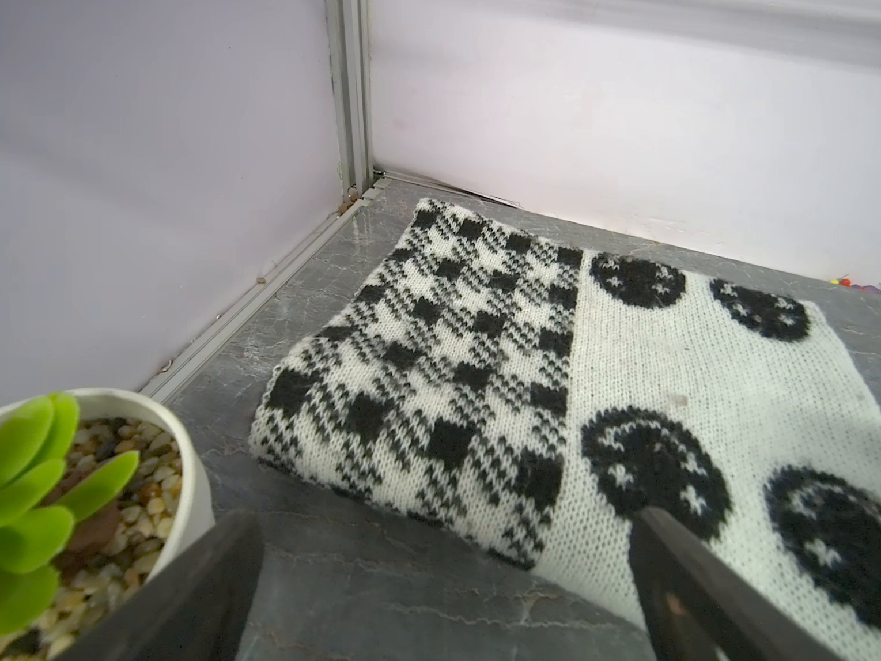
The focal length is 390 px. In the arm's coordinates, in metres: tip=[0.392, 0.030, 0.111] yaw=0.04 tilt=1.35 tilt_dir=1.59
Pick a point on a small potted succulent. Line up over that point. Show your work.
Small potted succulent: at (31, 478)
Going straight down, the gripper lands at: (417, 641)
Error right in the image ≈ -0.102 m
Error up in the image ≈ 0.009 m
Image right, in the arm's axes = (cos(yaw), sin(yaw)) = (cos(0.04), sin(0.04)) = (0.999, 0.040)
Image up, in the arm's axes = (-sin(yaw), cos(yaw)) = (-0.040, 0.999)
Move = error right × image right + error up × image up = -0.102 × (0.999, 0.040) + 0.009 × (-0.040, 0.999) = (-0.102, 0.005) m
Target = tip + move = (0.392, 0.030) + (-0.102, 0.005) = (0.290, 0.035) m
Length of the move = √((-0.102)² + 0.005²) = 0.102 m
Lined up before moving (within 0.02 m)? 0.102 ≥ 0.02, so no
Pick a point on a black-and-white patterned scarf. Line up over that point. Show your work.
Black-and-white patterned scarf: at (478, 359)
Going straight down, the gripper lands at: (417, 641)
Error right in the image ≈ 0.027 m
Error up in the image ≈ 0.103 m
Image right, in the arm's axes = (cos(yaw), sin(yaw)) = (cos(0.04), sin(0.04)) = (0.999, 0.040)
Image up, in the arm's axes = (-sin(yaw), cos(yaw)) = (-0.040, 0.999)
Move = error right × image right + error up × image up = 0.027 × (0.999, 0.040) + 0.103 × (-0.040, 0.999) = (0.023, 0.104) m
Target = tip + move = (0.392, 0.030) + (0.023, 0.104) = (0.415, 0.134) m
Length of the move = √(0.023² + 0.104²) = 0.107 m
Lined up before moving (within 0.02 m)? 0.107 ≥ 0.02, so no
